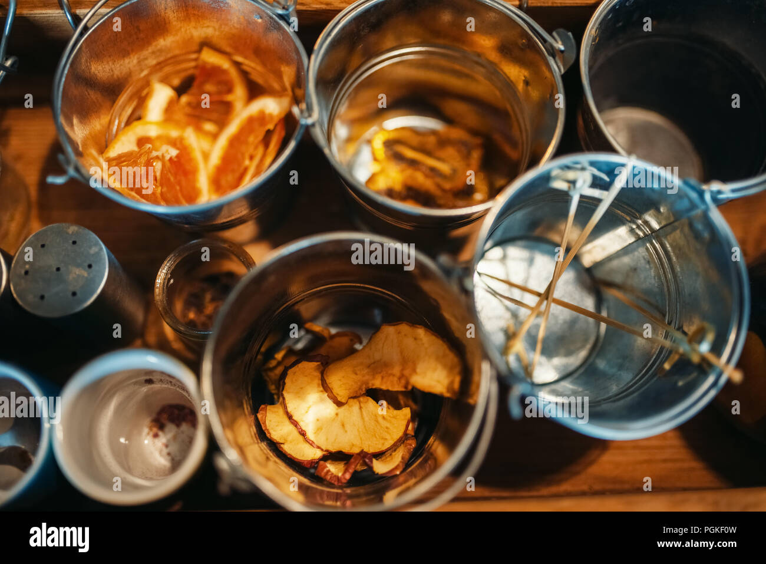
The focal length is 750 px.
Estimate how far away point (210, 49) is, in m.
0.369
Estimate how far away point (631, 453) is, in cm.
35.5
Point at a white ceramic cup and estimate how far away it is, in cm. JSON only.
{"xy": [131, 426], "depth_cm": 34.2}
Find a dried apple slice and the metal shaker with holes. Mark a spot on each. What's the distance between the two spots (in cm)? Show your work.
Dried apple slice: pixel (396, 364), depth ~ 32.5 cm
Metal shaker with holes: pixel (77, 284), depth ~ 31.5 cm
Difference across the image ~ 13.9 cm
Depth difference = 32.5 - 31.5 = 1.0 cm
Total distance = sqrt(difference across the image**2 + depth difference**2) = sqrt(13.9**2 + 1.0**2) = 13.9 cm
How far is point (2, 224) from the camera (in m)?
0.357
